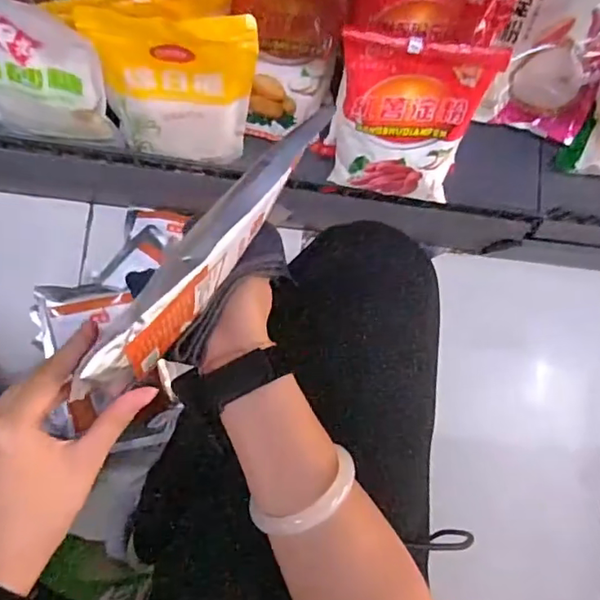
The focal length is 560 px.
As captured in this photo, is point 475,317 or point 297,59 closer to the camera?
point 297,59

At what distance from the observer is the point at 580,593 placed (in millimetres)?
800

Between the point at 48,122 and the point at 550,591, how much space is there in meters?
0.920

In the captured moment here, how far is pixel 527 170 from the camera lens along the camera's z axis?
0.705 meters

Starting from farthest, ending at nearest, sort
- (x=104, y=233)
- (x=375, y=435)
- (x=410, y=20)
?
(x=104, y=233) > (x=410, y=20) > (x=375, y=435)

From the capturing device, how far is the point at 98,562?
645 millimetres

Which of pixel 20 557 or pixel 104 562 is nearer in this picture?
pixel 20 557

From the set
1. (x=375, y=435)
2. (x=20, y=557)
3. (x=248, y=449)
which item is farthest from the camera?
(x=375, y=435)

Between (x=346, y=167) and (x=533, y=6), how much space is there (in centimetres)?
26.8

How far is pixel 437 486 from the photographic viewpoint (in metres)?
0.956

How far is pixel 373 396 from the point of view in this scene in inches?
17.87

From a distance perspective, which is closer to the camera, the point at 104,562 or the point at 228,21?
the point at 228,21

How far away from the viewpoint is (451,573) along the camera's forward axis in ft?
2.968

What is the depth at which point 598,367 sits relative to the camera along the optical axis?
2.762 ft

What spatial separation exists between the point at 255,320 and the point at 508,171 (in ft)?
1.559

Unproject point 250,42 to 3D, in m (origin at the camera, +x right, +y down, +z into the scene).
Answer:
(-0.042, -0.213, 0.469)

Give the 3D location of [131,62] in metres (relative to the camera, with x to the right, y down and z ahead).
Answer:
(-0.144, -0.202, 0.478)

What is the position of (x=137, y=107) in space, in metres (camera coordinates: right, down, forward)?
(-0.155, -0.182, 0.530)

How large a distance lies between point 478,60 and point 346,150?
0.150m

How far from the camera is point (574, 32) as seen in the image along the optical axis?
64.0 centimetres

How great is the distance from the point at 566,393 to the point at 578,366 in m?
0.045

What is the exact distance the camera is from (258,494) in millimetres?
356

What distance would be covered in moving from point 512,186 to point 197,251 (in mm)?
542
